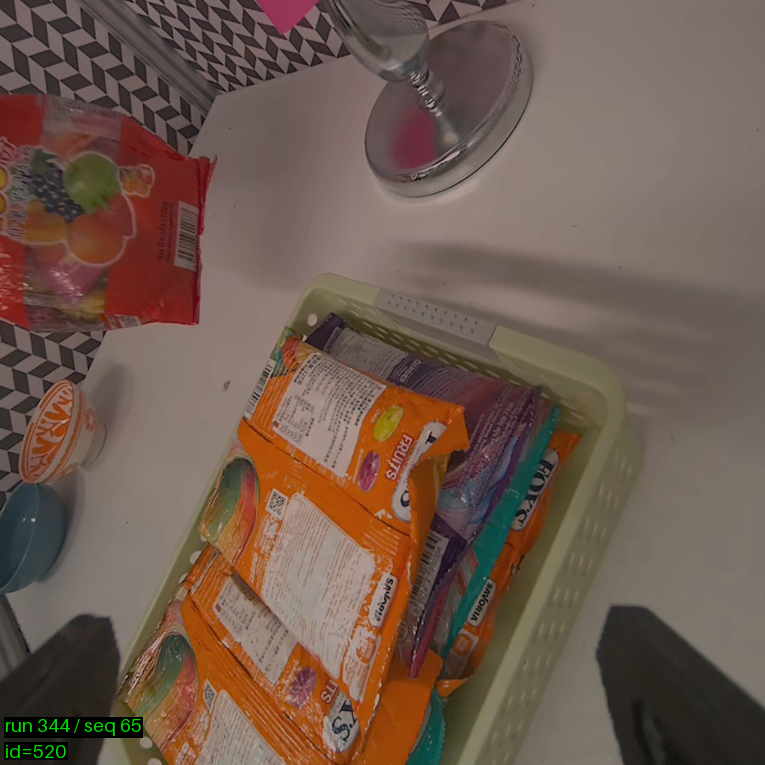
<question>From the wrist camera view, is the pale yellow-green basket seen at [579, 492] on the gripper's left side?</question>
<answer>No.</answer>
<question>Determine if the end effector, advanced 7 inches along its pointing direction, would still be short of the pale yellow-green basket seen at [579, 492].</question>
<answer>No.</answer>
